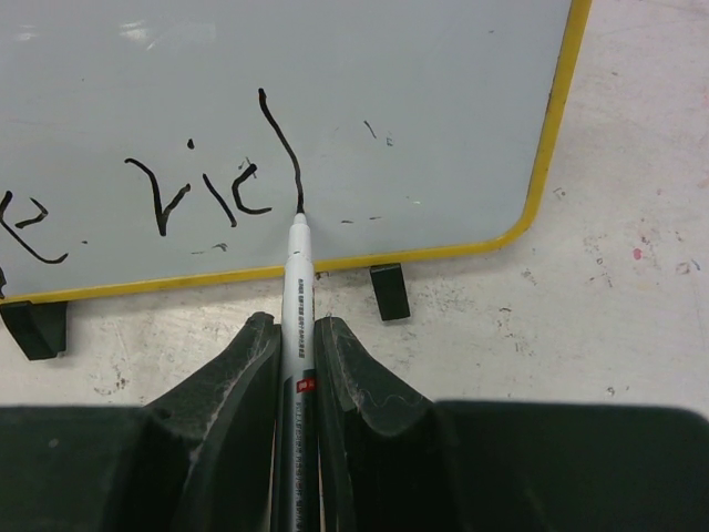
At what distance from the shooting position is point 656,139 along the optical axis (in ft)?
0.83

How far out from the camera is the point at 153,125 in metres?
0.15

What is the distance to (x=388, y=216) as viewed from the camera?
18.8 cm

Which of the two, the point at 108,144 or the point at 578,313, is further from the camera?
the point at 578,313

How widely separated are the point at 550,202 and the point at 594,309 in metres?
0.05

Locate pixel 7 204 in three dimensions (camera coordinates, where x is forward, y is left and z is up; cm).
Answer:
(16.8, 13.1, 2.3)

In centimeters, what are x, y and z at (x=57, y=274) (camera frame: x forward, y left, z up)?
(19.2, 12.7, -0.4)

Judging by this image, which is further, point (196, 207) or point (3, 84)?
point (196, 207)

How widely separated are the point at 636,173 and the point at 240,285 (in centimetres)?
20.0

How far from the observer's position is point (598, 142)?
0.25 metres

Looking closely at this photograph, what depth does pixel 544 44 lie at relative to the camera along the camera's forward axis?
15.2 centimetres

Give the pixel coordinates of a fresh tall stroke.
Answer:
(297,171)

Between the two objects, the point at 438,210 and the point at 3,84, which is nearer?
the point at 3,84

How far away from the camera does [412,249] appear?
20.0 centimetres

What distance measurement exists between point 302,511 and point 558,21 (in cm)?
15.0

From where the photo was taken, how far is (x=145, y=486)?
1.29 inches

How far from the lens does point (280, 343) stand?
0.13 m

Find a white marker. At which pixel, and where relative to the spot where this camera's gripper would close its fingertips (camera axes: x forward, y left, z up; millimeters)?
[297, 278], offset (0, 0, 14)

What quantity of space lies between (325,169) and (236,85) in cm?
4.2
